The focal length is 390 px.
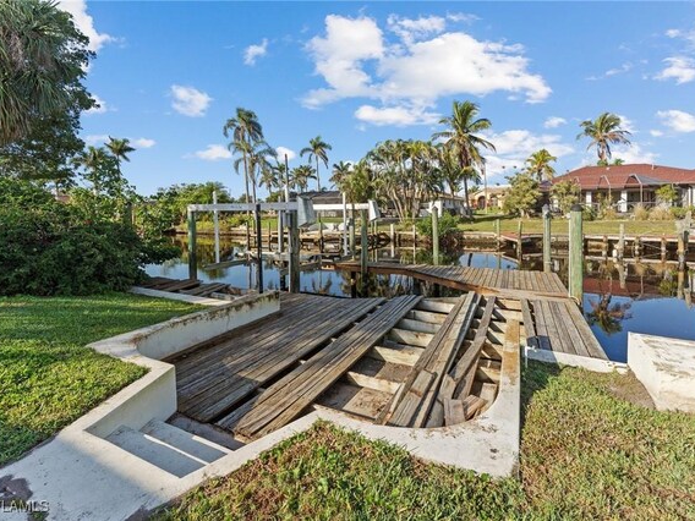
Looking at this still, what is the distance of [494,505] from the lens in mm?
1947

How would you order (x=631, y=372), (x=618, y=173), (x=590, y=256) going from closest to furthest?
(x=631, y=372)
(x=590, y=256)
(x=618, y=173)

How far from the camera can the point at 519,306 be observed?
8.05m

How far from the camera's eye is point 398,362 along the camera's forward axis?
5.08 m

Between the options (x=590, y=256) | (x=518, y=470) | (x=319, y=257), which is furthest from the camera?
(x=590, y=256)

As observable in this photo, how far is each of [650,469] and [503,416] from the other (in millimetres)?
847

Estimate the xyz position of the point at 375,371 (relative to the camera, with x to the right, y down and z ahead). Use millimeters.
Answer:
(352, 1398, 4951)

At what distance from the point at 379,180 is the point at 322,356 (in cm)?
3694

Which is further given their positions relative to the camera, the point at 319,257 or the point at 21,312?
the point at 319,257

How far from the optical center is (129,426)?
3021 millimetres

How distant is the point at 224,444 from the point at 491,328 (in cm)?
436

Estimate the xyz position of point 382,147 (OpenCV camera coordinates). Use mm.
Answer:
(3538, -11393, 39397)

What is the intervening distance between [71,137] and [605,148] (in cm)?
4455

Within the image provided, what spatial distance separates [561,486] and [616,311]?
10774mm

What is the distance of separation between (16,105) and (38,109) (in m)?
0.59

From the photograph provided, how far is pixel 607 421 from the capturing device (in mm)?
2777

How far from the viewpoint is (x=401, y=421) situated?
320cm

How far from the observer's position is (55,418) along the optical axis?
264cm

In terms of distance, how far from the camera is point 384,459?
2.30m

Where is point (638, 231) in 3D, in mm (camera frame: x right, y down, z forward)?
(16378, -1623, 21729)

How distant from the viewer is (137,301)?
676 cm

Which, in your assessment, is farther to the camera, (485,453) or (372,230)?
(372,230)

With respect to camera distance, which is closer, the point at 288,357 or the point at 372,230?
the point at 288,357
